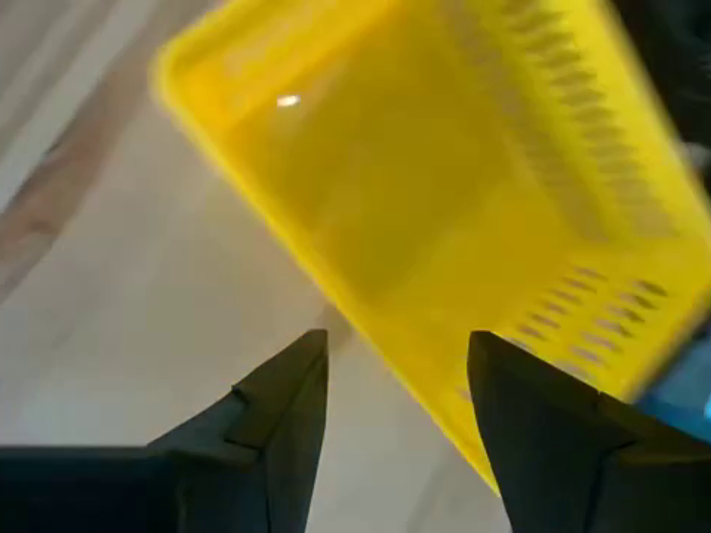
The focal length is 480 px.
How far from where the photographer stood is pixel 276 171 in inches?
6.66

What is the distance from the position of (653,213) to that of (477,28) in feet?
0.292

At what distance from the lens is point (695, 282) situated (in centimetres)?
15.4

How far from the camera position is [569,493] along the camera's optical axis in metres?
0.066

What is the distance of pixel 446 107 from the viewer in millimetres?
187

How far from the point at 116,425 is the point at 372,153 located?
13.1 cm

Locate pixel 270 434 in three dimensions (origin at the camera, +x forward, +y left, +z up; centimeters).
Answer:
(6.1, 1.1, -2.1)

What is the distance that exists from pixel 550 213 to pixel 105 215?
0.559 ft

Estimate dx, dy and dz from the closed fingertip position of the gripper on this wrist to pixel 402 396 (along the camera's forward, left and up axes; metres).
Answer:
(0.086, -0.007, -0.033)

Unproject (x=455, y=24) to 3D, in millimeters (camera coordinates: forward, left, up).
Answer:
(177, -37, 90)

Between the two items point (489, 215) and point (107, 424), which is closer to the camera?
point (107, 424)

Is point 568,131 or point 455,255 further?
point 455,255

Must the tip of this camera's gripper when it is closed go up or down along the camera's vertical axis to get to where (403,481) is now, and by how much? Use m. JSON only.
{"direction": "down", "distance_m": 0.070}

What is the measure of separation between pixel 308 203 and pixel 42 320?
0.309 feet

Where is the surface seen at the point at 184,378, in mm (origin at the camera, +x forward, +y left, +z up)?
(168, 60, -39)

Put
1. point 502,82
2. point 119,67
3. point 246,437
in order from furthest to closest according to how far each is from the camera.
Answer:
1. point 502,82
2. point 119,67
3. point 246,437

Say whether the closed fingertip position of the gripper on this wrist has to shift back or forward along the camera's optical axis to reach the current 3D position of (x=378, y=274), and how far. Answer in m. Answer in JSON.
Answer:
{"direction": "forward", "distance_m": 0.076}

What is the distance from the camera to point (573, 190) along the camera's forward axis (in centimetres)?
18.6

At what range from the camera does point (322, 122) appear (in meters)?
0.173

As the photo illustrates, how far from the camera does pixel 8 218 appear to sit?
0.147 metres

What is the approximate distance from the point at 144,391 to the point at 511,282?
0.488 feet

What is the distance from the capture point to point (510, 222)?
0.200 meters

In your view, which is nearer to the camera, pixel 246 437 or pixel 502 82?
pixel 246 437

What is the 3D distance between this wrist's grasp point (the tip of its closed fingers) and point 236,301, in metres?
0.083

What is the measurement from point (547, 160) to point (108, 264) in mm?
163

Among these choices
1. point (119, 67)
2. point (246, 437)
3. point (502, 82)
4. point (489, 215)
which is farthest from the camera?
point (489, 215)

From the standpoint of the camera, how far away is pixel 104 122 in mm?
153
